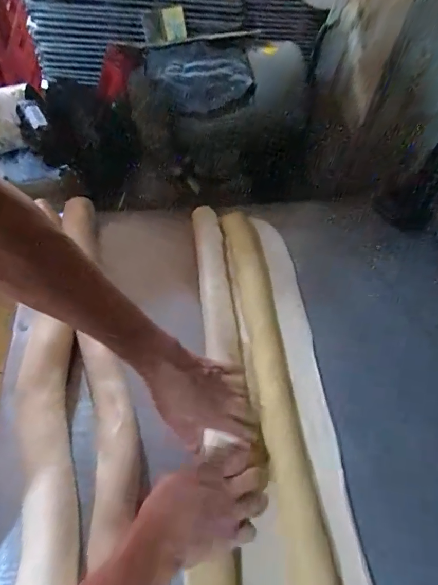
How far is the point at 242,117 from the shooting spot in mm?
779

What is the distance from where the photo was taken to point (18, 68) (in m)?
1.144

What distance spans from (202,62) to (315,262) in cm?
50.6

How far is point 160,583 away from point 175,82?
0.768 meters

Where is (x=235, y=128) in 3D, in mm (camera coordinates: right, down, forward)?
(34, -349, 815)

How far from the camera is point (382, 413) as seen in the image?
0.805 m

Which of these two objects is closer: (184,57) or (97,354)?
(97,354)

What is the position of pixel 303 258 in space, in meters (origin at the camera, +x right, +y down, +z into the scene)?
(0.213, -0.087, 0.972)

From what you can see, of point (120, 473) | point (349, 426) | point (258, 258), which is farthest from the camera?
point (349, 426)

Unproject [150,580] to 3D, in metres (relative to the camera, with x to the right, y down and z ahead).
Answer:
(-0.061, 0.254, 0.338)

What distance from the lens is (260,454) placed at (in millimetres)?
492

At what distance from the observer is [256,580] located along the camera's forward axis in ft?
1.513

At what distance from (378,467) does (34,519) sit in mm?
632

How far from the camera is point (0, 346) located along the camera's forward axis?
144.4cm

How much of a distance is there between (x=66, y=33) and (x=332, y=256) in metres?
0.773

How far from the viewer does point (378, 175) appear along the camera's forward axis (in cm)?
83.8

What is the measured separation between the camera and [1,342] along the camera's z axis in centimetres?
144.7

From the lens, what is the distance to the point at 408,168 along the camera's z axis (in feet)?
2.616

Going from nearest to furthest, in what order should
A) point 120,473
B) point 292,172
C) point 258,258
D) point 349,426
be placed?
point 120,473
point 258,258
point 349,426
point 292,172

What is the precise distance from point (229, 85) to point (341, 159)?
311mm

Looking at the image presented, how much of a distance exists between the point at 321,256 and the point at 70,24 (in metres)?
0.754

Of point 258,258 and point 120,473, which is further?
point 258,258

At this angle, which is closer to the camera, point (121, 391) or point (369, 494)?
point (121, 391)
